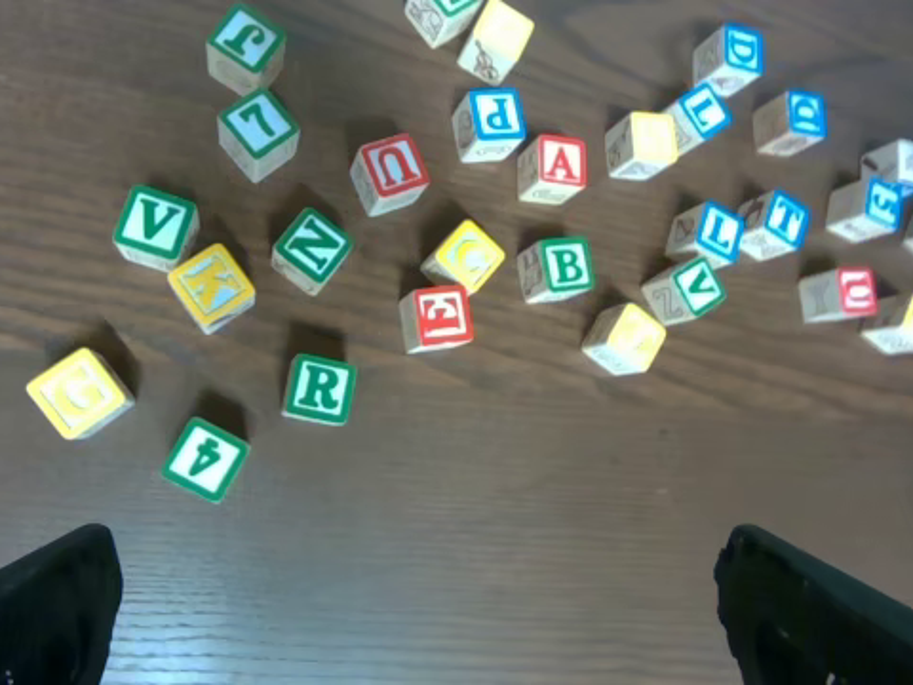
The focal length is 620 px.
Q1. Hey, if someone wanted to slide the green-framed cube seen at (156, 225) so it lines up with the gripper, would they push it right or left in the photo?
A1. right

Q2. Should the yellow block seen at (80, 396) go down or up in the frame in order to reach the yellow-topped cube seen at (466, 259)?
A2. up

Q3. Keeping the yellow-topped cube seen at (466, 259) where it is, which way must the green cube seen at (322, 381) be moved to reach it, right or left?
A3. right

